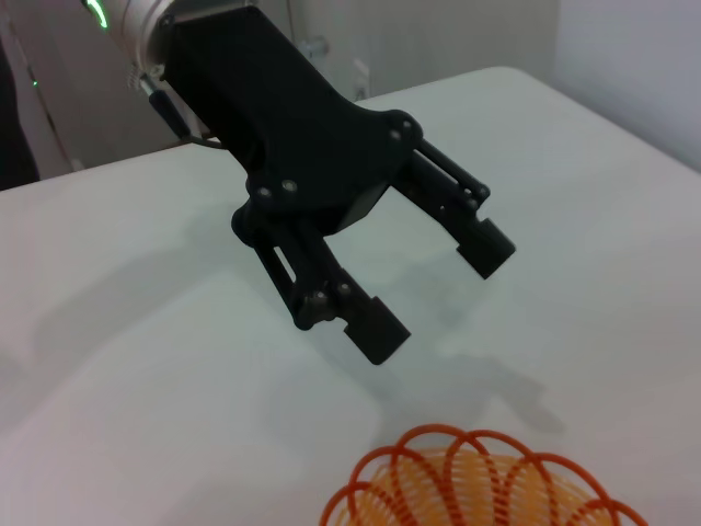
[INFO] the spot at pixel column 512, row 369 vs the spot at pixel column 282, row 72 depth delta (m): 0.16
[INFO] distance the spot at pixel column 647, row 275 to the spot at pixel column 512, row 369 (m): 0.14
[INFO] measured depth of the spot at pixel column 394, row 161 (m): 0.26
[INFO] camera range gap the spot at pixel column 55, row 160 over the spot at pixel column 372, row 352 (m): 1.59
[INFO] the spot at pixel column 647, row 275 minus the spot at pixel column 326, row 271 depth (m): 0.23
[INFO] distance the spot at pixel column 394, row 161 to the spot at pixel column 282, row 72 (m): 0.05
